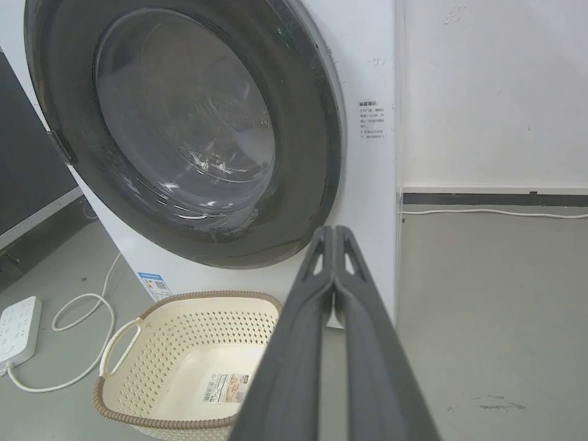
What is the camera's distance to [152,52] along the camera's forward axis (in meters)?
0.433

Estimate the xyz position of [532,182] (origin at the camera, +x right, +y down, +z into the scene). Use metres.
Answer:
(0.714, -0.113, 0.820)

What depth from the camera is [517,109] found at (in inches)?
28.75

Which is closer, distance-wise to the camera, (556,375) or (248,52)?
(248,52)

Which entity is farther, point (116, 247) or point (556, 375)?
point (116, 247)

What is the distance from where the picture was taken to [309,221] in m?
0.418

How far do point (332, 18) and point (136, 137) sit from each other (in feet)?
1.295

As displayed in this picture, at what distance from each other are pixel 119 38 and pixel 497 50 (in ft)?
2.625

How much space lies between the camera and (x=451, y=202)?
0.941 m

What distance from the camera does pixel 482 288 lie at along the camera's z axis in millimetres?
674

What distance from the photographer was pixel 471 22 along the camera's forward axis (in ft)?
2.195

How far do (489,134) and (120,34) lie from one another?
86.8 centimetres

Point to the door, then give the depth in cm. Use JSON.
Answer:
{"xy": [181, 135], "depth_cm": 52.2}

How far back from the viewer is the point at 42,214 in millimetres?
1130

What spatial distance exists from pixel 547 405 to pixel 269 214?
0.570 meters

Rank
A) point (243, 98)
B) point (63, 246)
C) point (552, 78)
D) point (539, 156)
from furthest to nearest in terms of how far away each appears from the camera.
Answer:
point (63, 246)
point (539, 156)
point (552, 78)
point (243, 98)

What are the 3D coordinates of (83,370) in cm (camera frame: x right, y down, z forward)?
(-48.6, 34.6, 72.8)

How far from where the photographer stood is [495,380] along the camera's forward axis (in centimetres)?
50.9
